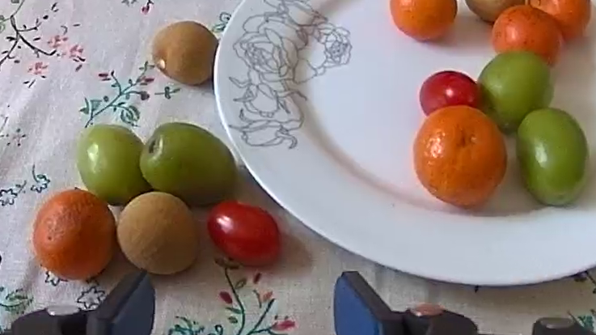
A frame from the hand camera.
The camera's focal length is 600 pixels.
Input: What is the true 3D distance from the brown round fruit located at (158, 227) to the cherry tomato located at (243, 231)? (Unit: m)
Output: 0.028 meters
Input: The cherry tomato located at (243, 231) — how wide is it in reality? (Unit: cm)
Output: 2.5 centimeters
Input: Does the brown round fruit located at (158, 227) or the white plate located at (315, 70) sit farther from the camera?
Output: the white plate
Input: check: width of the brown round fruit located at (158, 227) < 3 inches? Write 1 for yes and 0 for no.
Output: 1
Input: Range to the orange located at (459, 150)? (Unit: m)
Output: 0.190 meters
